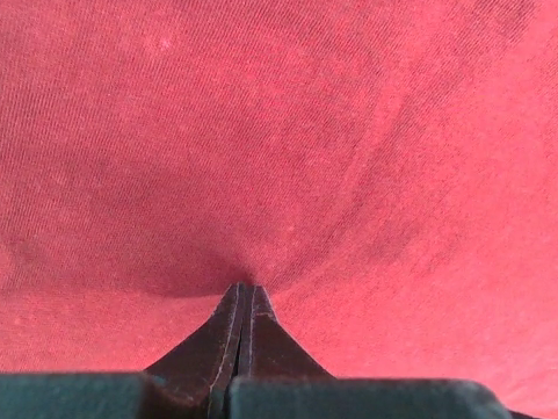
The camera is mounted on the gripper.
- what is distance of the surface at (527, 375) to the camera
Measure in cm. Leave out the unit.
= 20.2
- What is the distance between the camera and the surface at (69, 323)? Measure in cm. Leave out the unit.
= 15.2
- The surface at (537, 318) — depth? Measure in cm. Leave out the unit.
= 18.2
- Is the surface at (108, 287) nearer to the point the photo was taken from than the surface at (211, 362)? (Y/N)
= N
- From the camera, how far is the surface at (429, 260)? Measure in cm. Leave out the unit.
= 15.8
